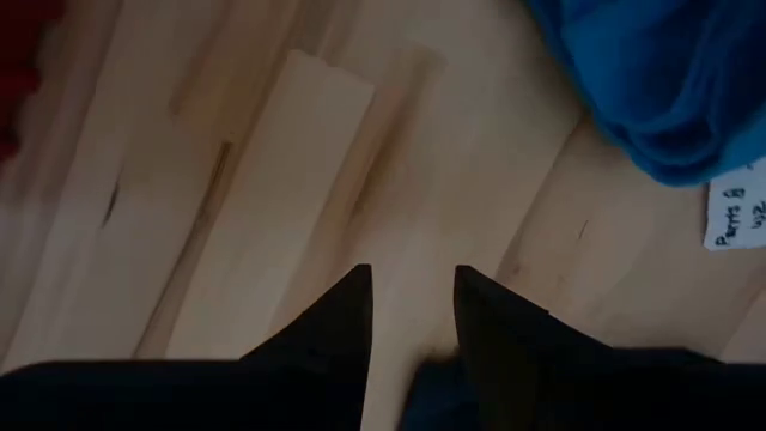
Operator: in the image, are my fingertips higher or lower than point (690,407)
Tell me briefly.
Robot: The fingertips are higher in the image.
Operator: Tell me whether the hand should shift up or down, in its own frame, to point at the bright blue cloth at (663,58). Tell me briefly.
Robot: You'd move up.
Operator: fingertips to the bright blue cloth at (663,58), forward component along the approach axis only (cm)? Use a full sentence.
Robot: Measured along the approach axis, the fingertips are short of the bright blue cloth at (663,58) by 5.5 centimeters.
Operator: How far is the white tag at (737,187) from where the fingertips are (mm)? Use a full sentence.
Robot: From the fingertips, the distance to the white tag at (737,187) comes to 187 millimeters.
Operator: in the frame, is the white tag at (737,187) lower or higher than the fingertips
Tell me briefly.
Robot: In the frame, the white tag at (737,187) appears higher than the fingertips.
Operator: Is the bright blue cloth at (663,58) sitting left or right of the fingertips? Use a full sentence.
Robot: Horizontally, the bright blue cloth at (663,58) is offset from the gripper to the right.
